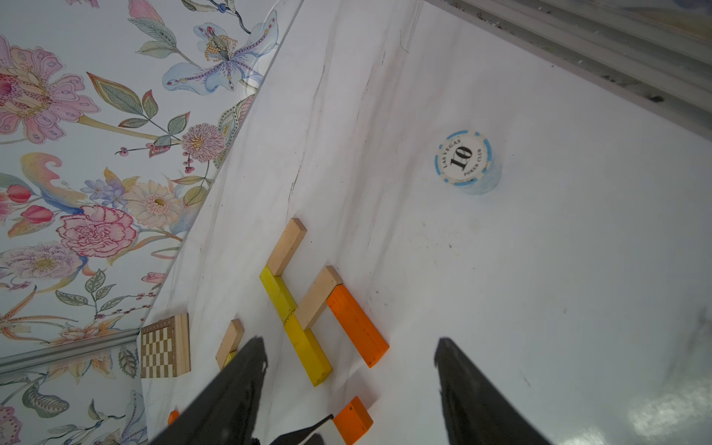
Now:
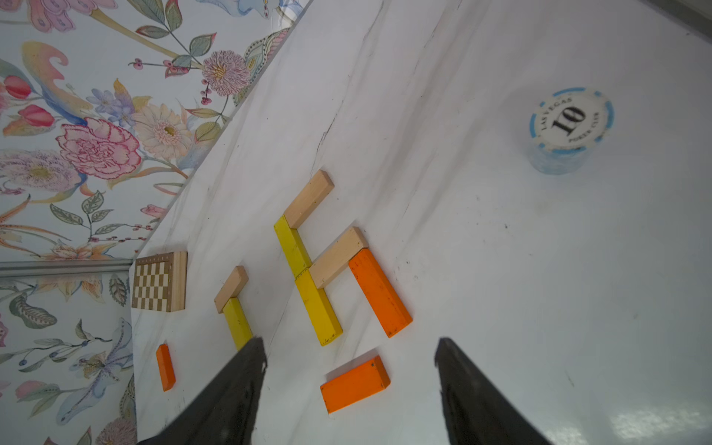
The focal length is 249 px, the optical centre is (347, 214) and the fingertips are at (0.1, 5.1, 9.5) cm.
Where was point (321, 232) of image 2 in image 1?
[301, 275]
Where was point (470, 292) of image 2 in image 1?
[432, 312]
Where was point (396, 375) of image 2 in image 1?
[383, 405]
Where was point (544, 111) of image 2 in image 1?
[443, 152]
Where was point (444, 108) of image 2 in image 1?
[385, 149]
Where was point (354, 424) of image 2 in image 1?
out of view
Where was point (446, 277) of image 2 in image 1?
[410, 300]
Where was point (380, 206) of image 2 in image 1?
[347, 243]
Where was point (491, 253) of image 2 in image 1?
[442, 272]
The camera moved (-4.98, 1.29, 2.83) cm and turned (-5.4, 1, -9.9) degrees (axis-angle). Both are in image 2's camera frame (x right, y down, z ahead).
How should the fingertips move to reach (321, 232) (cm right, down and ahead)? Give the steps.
Match in image 1: (301, 275)
Lens distortion: small
Corrected for the turn = (301, 275) rotated by (5.4, -1, 9.9) degrees = (290, 242)
Disparity in x = 290 - 321 = -31 px
Pixels from centre = 290 - 347 = -57 px
Depth = (focal length * move right - pixels from centre * move ahead) / disparity = (249 * (-4.98) - (-57) * 2.83) / (-31) = (-1240.02 - (-161.31)) / (-31) = -1078.71 / (-31) = 34.8 cm
Right of the camera = (x - centre x) * depth / focal length = (321 - 347) * 34.8 / 249 = -3.6 cm
Down from the camera = (y - centre y) * depth / focal length = (232 - 214) * 34.8 / 249 = 2.5 cm
From the fingertips = (right, down, depth) - fingertips = (-3.6, 2.5, 34.8) - (0.1, 5.1, 9.5) = (-3.7, -2.6, 25.3) cm
Between the fingers? no
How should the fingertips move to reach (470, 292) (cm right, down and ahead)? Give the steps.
Match in image 1: (432, 312)
Lens distortion: small
Corrected for the turn = (432, 312) rotated by (5.4, -1, 9.9) degrees = (409, 298)
Disparity in x = 409 - 470 = -61 px
Pixels from centre = 409 - 347 = 62 px
Depth = (focal length * move right - pixels from centre * move ahead) / disparity = (249 * (-4.98) - 62 * 2.83) / (-61) = (-1240.02 - 175.46) / (-61) = -1415.48 / (-61) = 23.2 cm
Right of the camera: about 11.6 cm
Down from the camera: about 6.9 cm
From the fingertips = (right, down, depth) - fingertips = (11.6, 6.9, 23.2) - (0.1, 5.1, 9.5) = (11.5, 1.8, 13.7) cm
Between the fingers? no
